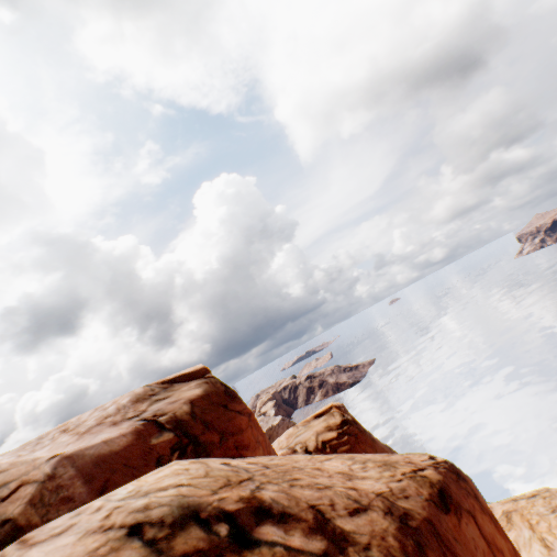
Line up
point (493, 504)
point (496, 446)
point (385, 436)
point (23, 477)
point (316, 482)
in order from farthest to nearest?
point (385, 436) → point (496, 446) → point (493, 504) → point (23, 477) → point (316, 482)

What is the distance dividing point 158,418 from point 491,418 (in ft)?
199

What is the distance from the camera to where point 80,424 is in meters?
13.8

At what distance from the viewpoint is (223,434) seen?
13.6 meters

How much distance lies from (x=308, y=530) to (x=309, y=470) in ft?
11.8

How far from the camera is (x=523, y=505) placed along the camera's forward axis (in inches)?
628

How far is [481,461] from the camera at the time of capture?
48193mm

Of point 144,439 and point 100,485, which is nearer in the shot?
point 100,485

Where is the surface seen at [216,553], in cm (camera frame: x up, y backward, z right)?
(-400, -552, -88)

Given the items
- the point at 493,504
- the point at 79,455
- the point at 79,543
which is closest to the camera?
the point at 79,543

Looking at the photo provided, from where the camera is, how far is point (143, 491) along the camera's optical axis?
7090 mm

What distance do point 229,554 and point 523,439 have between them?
56.5 metres

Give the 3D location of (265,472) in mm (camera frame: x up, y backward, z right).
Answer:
(-4781, -9110, -293)

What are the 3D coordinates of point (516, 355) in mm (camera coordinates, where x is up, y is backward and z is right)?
(-16098, -73562, 50506)

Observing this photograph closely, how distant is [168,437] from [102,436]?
6.86 feet

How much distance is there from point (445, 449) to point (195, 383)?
176 feet

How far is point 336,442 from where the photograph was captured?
2903cm

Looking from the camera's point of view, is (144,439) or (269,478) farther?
(144,439)

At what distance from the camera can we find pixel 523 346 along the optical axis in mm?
75960

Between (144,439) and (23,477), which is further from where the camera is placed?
(144,439)

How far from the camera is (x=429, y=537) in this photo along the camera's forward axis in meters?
7.18

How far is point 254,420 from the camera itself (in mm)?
15356

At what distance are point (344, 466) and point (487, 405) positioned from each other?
208 ft
